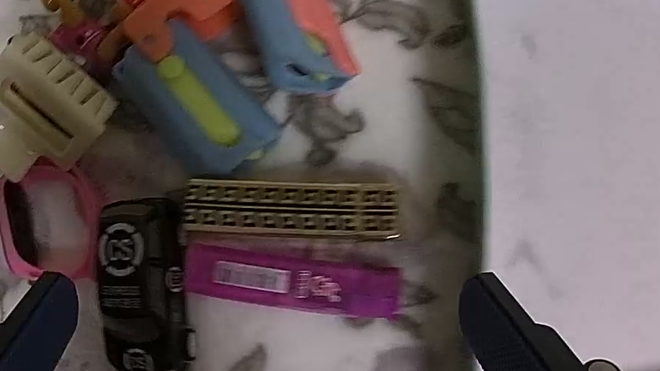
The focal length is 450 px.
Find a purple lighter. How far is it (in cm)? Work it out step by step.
Location: (294, 282)
Endpoints: (288, 308), (295, 256)
Apparent size = √((295 - 288)² + (308 - 256)²) = 52 px
Real size ≈ 1.9 cm
Depth = focal length · real size / apparent size = 450 · 1.9 / 52 = 16.4 cm
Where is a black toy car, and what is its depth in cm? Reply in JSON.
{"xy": [142, 289], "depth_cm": 14.4}
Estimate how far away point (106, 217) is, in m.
0.157
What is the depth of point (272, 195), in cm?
16.1
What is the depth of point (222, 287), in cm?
15.7
